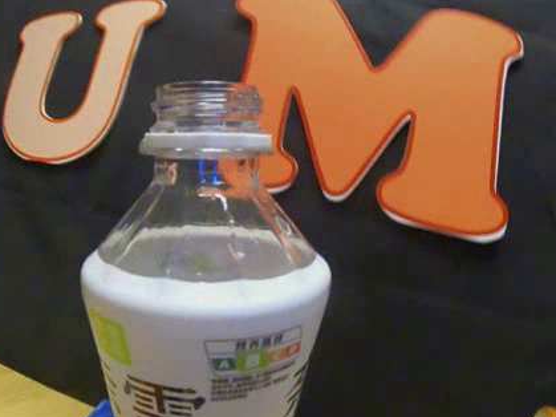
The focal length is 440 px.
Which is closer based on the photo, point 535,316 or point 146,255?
point 146,255

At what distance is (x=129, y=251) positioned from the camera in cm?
8.2

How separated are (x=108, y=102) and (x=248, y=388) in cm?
52.0

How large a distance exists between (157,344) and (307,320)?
30 millimetres

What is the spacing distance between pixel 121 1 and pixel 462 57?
48.8 cm

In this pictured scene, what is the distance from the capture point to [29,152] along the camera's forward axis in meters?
0.52

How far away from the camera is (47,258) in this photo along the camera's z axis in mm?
492

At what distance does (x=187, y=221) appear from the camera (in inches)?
3.34

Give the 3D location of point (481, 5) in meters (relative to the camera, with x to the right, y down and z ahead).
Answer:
(0.274, -0.300, 0.444)

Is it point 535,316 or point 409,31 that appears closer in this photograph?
point 535,316

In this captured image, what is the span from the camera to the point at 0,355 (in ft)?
1.62

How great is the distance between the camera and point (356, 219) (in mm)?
425

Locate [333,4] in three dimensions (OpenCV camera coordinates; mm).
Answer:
(81, -291, 477)

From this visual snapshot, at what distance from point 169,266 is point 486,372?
425 mm

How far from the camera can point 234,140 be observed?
8.8 cm

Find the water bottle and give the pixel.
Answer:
(205, 389)

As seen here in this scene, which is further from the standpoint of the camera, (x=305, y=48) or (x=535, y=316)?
(x=305, y=48)

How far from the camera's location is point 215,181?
8.9 cm
